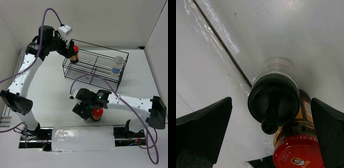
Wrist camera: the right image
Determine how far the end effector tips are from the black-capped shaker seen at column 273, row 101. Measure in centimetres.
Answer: 0.6 centimetres
